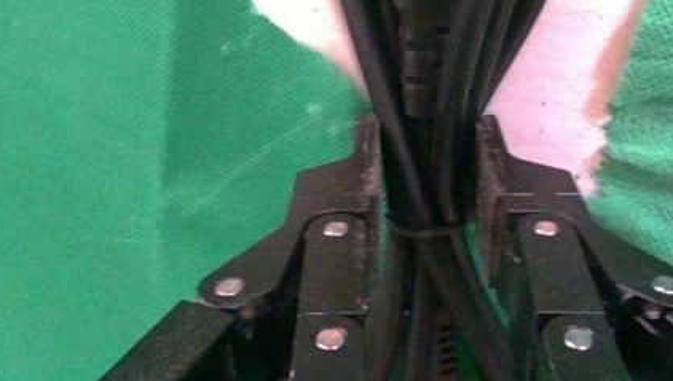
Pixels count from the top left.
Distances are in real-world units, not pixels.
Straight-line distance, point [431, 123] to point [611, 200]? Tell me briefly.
Roughly 5.0 centimetres.
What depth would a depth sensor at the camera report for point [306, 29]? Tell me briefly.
Its depth is about 17.5 centimetres.
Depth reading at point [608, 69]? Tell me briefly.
Close to 15.7 centimetres.
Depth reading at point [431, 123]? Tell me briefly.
Maybe 15.7 centimetres.
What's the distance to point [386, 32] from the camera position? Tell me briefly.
Looks like 15.7 centimetres.
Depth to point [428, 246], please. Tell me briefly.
Roughly 16.1 centimetres from the viewpoint.
